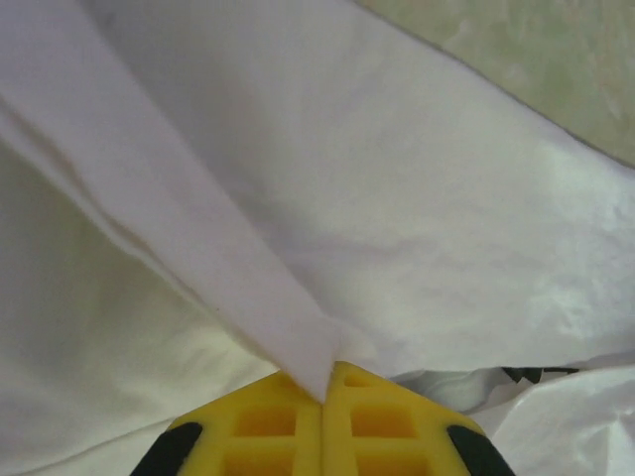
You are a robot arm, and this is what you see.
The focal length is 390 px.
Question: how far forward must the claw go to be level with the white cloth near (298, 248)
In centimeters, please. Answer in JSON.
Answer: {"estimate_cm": 6}

